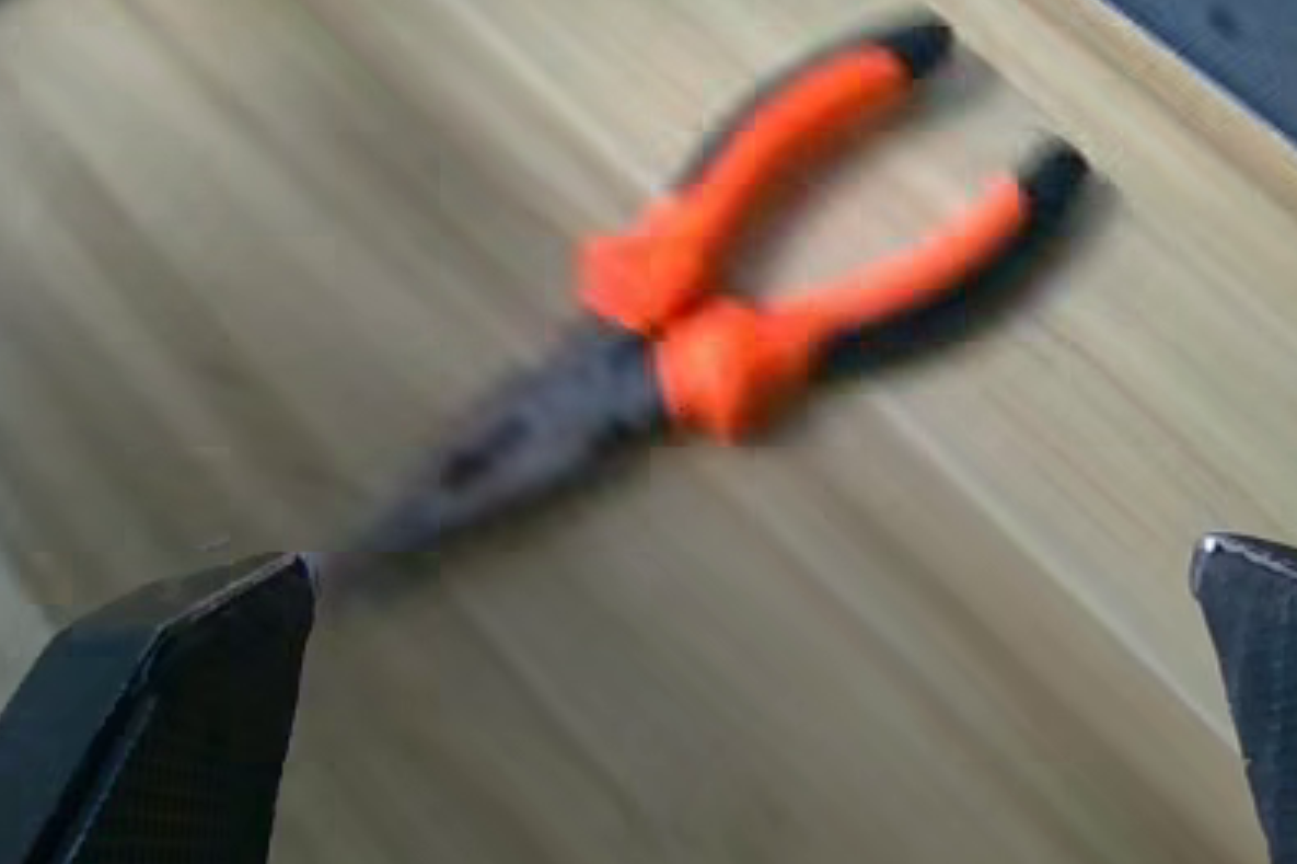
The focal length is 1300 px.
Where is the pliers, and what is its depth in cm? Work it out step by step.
Position in the image: (668, 353)
Edges: (593, 242), (758, 428)
Size in pixels = sqrt((758 - 593)**2 + (428 - 242)**2) = 249 px
Actual size ~ 4.7 cm
Distance from the camera = focal length * actual size / size in pixels = 1300 * 4.7 / 249 = 24.5 cm
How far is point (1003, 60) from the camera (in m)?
0.26
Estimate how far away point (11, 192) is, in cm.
25.7
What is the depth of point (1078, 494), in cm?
22.4
